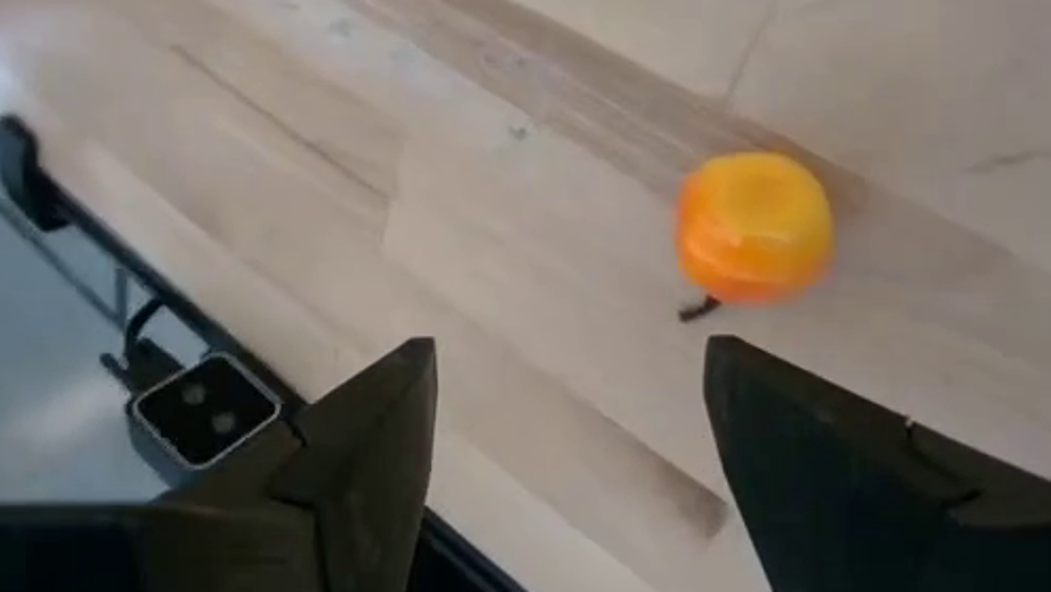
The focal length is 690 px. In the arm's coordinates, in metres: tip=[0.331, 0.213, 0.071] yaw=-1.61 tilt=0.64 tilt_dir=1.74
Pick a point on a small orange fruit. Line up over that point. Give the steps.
Small orange fruit: pixel (756, 227)
Going straight down, the gripper lands at: (679, 263)
Error right in the image ≈ 0.013 m
Error up in the image ≈ 0.011 m
Image right, in the arm's axes = (cos(yaw), sin(yaw)) = (cos(-1.61), sin(-1.61)) = (-0.039, -0.999)
Image up, in the arm's axes = (-sin(yaw), cos(yaw)) = (0.999, -0.039)
Move = error right × image right + error up × image up = 0.013 × (-0.039, -0.999) + 0.011 × (0.999, -0.039) = (0.010, -0.013) m
Target = tip + move = (0.331, 0.213) + (0.010, -0.013) = (0.341, 0.200) m
Distance to move = √(0.010² + (-0.013)²) = 0.016 m
Lined up already (within 0.02 m)? 0.016 < 0.02, so yes
